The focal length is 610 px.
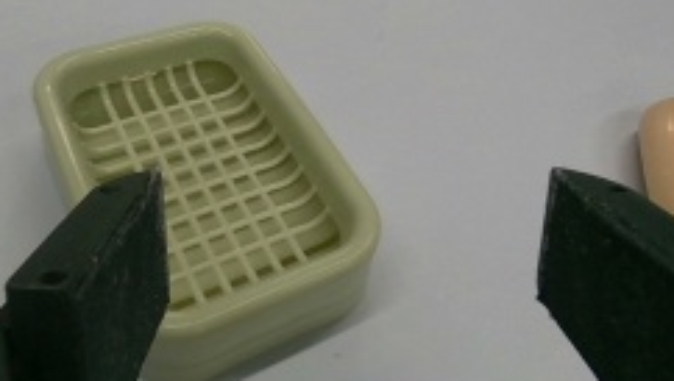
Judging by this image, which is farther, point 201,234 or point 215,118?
point 215,118

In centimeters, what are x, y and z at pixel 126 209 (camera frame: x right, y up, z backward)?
(-3.0, -0.3, -8.4)

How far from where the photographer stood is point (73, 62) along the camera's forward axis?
0.211 metres

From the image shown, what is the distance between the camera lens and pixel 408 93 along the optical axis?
278 mm

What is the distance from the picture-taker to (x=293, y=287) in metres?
0.174

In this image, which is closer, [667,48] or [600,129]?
[600,129]

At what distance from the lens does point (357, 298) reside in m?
0.203

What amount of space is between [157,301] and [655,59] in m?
0.310

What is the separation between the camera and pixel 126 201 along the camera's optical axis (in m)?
0.087

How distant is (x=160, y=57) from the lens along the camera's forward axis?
230 millimetres

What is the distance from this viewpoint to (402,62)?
0.290 metres

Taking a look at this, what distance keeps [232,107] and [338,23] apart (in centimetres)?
9.3

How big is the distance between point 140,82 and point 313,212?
0.288 feet

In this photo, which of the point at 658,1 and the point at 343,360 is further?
the point at 658,1

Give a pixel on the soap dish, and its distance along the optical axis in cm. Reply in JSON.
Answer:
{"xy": [210, 187], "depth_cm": 20.9}

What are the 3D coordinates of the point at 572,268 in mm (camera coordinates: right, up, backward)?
(36, -12, -95)

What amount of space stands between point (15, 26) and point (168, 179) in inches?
5.03

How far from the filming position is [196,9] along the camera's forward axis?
0.292m
